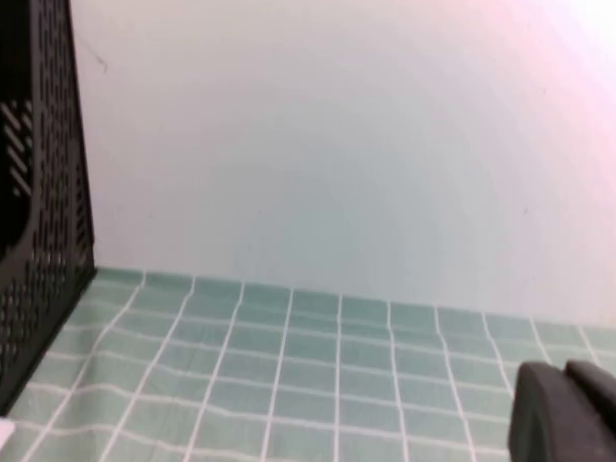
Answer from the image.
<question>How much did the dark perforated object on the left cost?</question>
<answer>The photo can't tell me that.</answer>
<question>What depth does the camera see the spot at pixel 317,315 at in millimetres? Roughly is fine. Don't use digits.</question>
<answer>five hundred seventy-four millimetres</answer>
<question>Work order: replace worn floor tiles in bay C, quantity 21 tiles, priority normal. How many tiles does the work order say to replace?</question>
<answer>The work order calls for 21 tiles.</answer>
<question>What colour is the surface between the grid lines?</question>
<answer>It is a muted grey-green.</answer>
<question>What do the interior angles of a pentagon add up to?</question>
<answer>The interior angles of a pentagon add up to 540 degrees.</answer>
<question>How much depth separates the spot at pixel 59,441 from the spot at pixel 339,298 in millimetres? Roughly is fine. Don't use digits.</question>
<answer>two hundred twenty-one millimetres</answer>
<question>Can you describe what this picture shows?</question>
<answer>A flat surface marked with a grid of pale lines meets a plain, light backdrop, with a dark perforated object along the left edge and a dark ridged shape in the lower right corner.</answer>
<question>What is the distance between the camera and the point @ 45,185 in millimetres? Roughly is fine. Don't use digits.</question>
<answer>four hundred fifty-two millimetres</answer>
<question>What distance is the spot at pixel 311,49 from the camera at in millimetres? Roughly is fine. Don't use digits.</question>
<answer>five hundred eight millimetres</answer>
